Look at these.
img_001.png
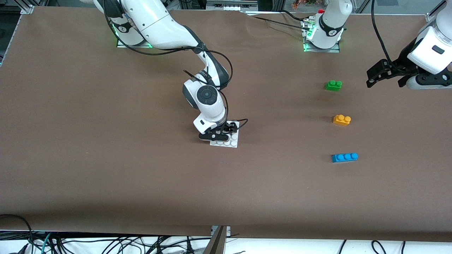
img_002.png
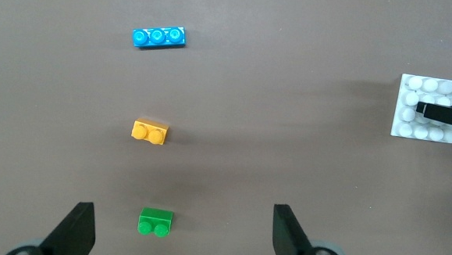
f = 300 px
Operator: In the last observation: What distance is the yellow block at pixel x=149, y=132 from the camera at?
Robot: about 56.6 centimetres
